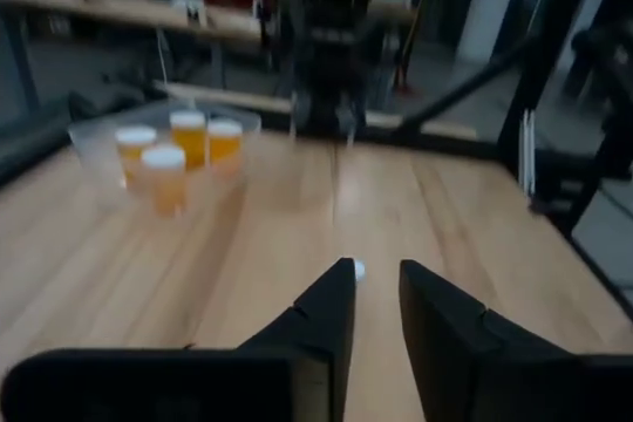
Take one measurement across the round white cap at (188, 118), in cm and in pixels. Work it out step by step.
True size ≈ 4.4 cm
Endpoints: (170, 118), (205, 118)
Size in pixels = 205 - 170 = 35 px
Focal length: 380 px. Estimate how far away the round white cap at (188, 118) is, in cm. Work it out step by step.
Depth = focal length · true size / size in pixels = 380 · 4.4 / 35 = 47.8 cm
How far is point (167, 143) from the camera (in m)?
0.526
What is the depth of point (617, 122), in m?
0.701
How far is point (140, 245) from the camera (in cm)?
38.4
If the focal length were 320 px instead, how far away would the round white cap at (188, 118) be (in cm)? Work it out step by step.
Depth = focal length · true size / size in pixels = 320 · 4.4 / 35 = 40.2 cm
